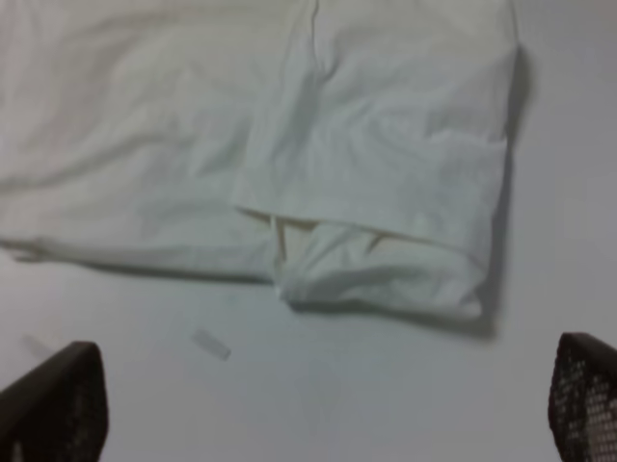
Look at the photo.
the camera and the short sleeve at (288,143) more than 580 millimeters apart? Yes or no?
no

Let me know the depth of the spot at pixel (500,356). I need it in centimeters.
I'd estimate 43.9 centimeters.

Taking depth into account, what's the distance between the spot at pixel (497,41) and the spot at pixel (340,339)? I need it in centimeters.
I'd say 27.1 centimeters.

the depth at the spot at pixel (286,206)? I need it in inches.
Depth: 17.1 inches.

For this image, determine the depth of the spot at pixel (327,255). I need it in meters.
Maybe 0.416 meters.

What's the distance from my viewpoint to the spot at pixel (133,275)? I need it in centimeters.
About 45.5 centimeters.

